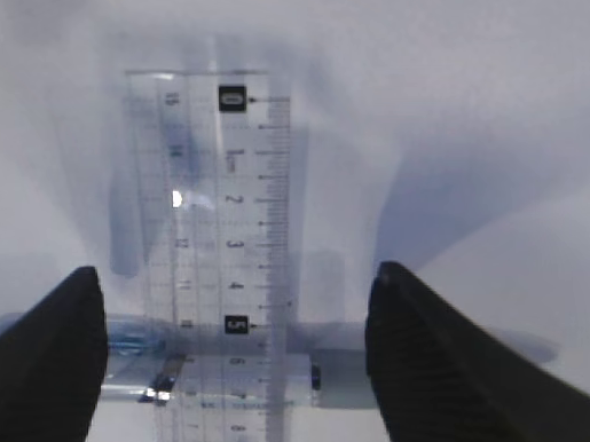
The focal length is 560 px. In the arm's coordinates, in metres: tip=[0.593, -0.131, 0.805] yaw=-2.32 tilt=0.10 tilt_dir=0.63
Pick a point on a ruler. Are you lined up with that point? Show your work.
Ruler: pixel (213, 197)
Going straight down, the gripper lands at: (231, 280)
Error right in the image ≈ -0.003 m
Error up in the image ≈ 0.024 m
Image right, in the arm's axes = (cos(yaw), sin(yaw)) = (cos(-2.32), sin(-2.32)) = (-0.681, -0.732)
Image up, in the arm's axes = (-sin(yaw), cos(yaw)) = (0.732, -0.681)
Move = error right × image right + error up × image up = -0.003 × (-0.681, -0.732) + 0.024 × (0.732, -0.681) = (0.020, -0.014) m
Goal = tip + move = (0.593, -0.131) + (0.020, -0.014) = (0.613, -0.145) m
Length of the move = √(0.020² + (-0.014)²) = 0.024 m
Lined up (within 0.02 m)? 0.024 ≥ 0.02, so no
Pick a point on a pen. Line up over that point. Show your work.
Pen: pixel (126, 349)
Going straight down, the gripper lands at: (231, 280)
Error right in the image ≈ -0.026 m
Error up in the image ≈ -0.022 m
Image right, in the arm's axes = (cos(yaw), sin(yaw)) = (cos(-2.32), sin(-2.32)) = (-0.681, -0.732)
Image up, in the arm's axes = (-sin(yaw), cos(yaw)) = (0.732, -0.681)
Move = error right × image right + error up × image up = -0.026 × (-0.681, -0.732) + (-0.022) × (0.732, -0.681) = (0.002, 0.034) m
Goal = tip + move = (0.593, -0.131) + (0.002, 0.034) = (0.595, -0.097) m
Length of the move = √(0.002² + 0.034²) = 0.034 m
Already lined up (within 0.02 m)? 0.034 ≥ 0.02, so no
